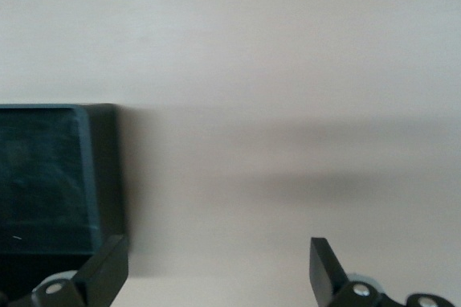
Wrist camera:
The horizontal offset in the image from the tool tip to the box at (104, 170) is 15.9 centimetres left.
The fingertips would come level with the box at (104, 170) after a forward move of 22.2 centimetres.
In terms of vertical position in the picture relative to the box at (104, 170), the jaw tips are further down.
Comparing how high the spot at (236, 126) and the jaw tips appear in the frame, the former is higher.
